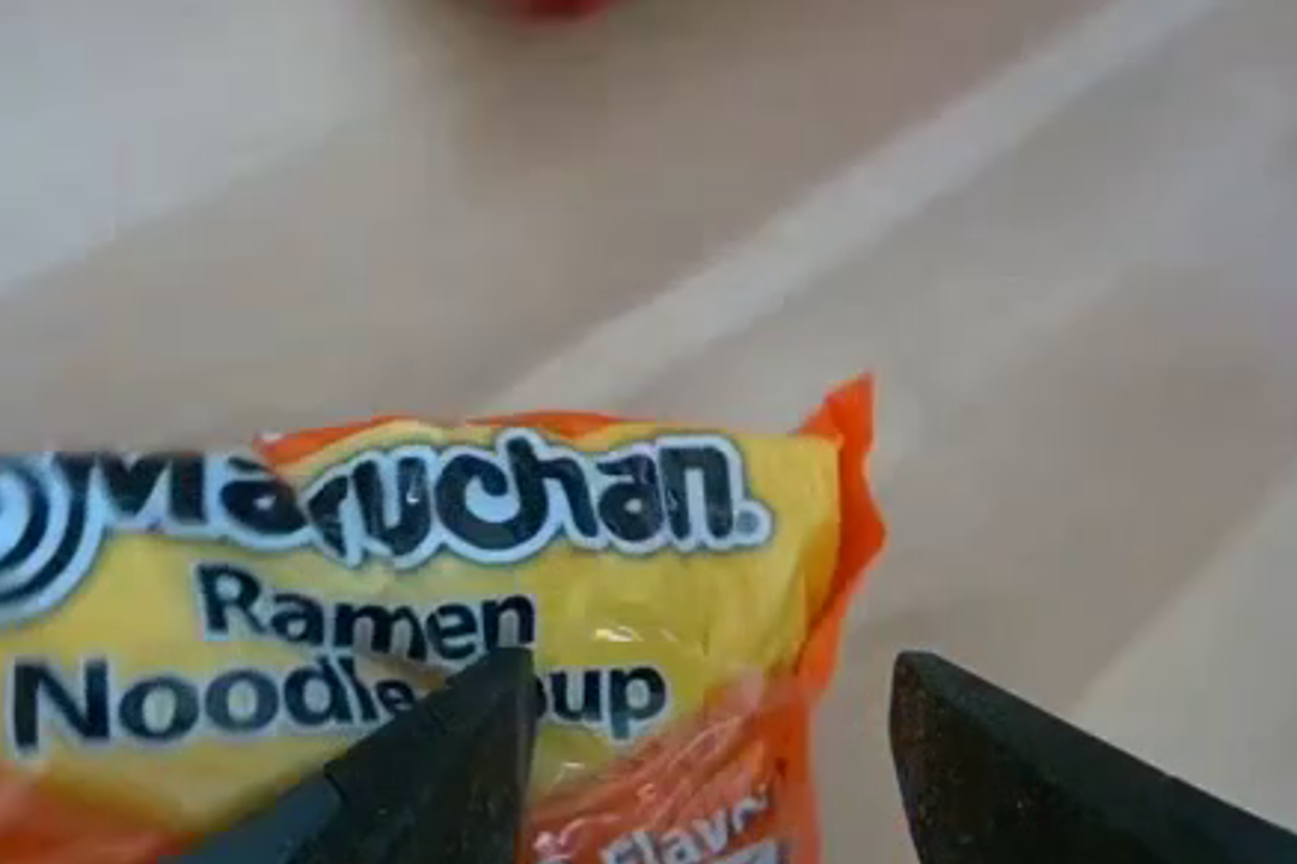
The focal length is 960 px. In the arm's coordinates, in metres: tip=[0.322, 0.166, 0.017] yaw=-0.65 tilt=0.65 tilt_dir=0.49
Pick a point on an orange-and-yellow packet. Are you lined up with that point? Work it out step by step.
Orange-and-yellow packet: at (283, 645)
Spot straight below the gripper: (705, 688)
Offset right in the image ≈ -0.045 m
Offset up in the image ≈ 0.003 m
Image right, in the arm's axes = (cos(yaw), sin(yaw)) = (cos(-0.65), sin(-0.65)) = (0.796, -0.605)
Image up, in the arm's axes = (-sin(yaw), cos(yaw)) = (0.605, 0.796)
Move = offset right * image right + offset up * image up = -0.045 * (0.796, -0.605) + 0.003 * (0.605, 0.796) = (-0.034, 0.030) m
Target = tip + move = (0.322, 0.166) + (-0.034, 0.030) = (0.288, 0.196) m
Length of the move = sqrt((-0.034)^2 + 0.030^2) = 0.045 m
Lined up (within 0.02 m)? 0.045 >= 0.02, so no
